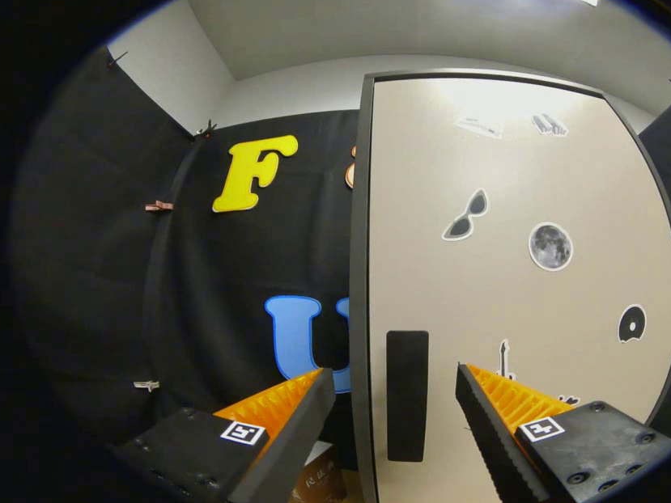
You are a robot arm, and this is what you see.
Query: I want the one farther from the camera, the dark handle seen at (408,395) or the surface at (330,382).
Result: the dark handle seen at (408,395)
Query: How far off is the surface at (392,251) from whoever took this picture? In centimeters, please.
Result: 20.6 centimeters
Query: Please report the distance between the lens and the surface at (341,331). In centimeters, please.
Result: 63.1 centimeters
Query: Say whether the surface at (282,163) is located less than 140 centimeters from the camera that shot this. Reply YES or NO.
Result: YES
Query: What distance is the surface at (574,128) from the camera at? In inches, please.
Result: 6.5 inches
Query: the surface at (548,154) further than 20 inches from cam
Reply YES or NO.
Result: NO
